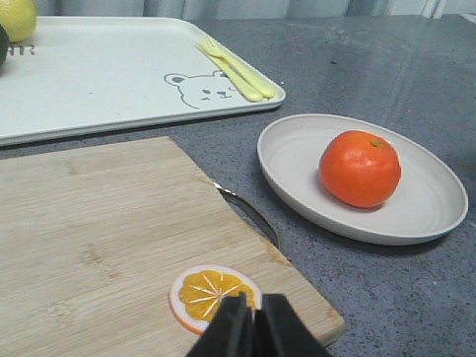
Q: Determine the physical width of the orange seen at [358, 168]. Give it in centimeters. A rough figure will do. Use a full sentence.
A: The physical width of the orange seen at [358, 168] comes out to 7 centimeters.
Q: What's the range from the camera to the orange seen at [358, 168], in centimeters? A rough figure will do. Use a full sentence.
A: The orange seen at [358, 168] lies at roughly 41 centimeters from the camera.
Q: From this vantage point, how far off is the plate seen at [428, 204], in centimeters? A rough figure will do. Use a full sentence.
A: The distance from the camera to the plate seen at [428, 204] is 46 centimeters.
